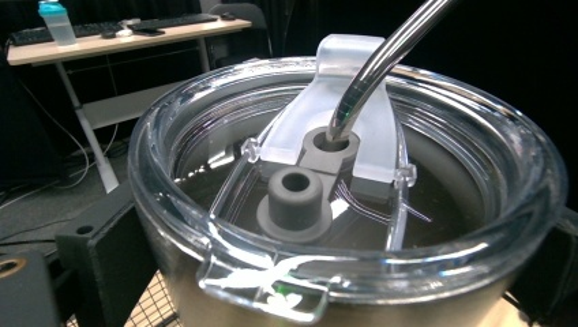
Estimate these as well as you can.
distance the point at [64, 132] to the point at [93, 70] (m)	0.41
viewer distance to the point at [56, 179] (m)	1.56
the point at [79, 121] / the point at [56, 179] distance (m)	0.33
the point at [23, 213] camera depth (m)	1.48
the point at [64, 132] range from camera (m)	1.72
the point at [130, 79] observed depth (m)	1.82
